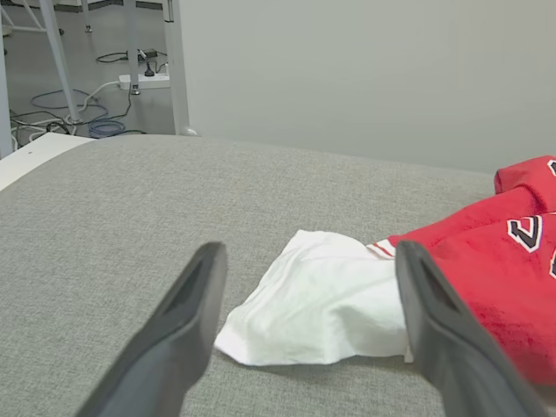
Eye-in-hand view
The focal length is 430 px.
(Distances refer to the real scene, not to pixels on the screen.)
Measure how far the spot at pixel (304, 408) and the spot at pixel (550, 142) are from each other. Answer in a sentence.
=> It comes to 59.2 cm.
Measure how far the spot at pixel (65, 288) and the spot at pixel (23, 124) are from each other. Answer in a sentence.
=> It comes to 125.4 cm.
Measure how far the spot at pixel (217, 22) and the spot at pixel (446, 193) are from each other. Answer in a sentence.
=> It comes to 45.9 cm.
